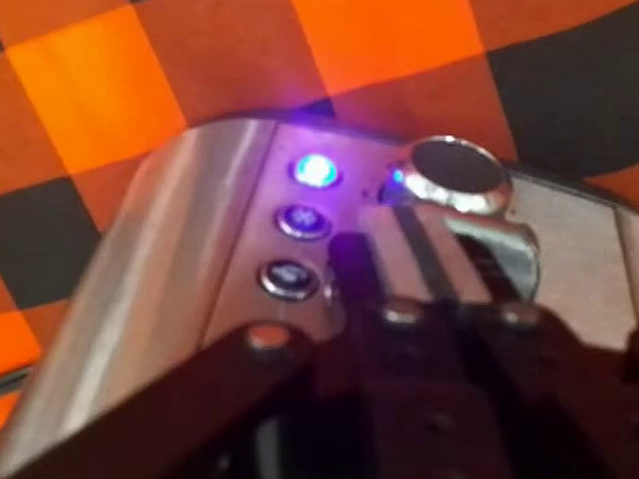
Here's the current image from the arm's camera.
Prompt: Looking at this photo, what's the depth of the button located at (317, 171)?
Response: Depth: 20.9 centimetres.

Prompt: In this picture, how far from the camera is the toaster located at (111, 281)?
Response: That's 18.5 centimetres.

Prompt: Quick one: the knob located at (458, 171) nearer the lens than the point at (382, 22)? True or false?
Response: true

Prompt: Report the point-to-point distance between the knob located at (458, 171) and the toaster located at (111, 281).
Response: Straight line: 7.6 centimetres.

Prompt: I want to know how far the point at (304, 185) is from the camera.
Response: That's 20.5 centimetres.

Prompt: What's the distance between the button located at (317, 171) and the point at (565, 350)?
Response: Around 9.4 centimetres, point to point.

